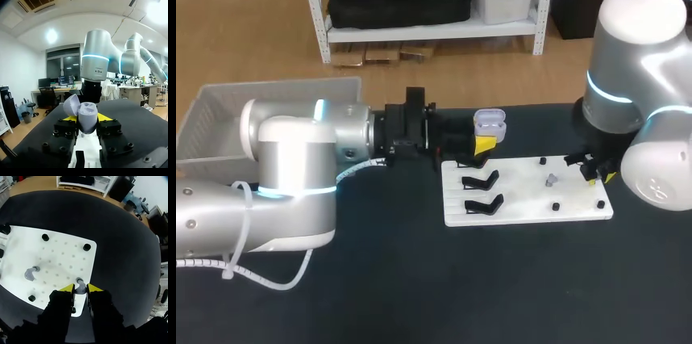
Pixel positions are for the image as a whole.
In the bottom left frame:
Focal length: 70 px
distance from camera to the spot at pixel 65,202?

~155 mm

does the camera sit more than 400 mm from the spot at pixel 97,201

nope

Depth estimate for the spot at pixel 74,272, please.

~131 mm

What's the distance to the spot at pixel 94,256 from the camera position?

~148 mm

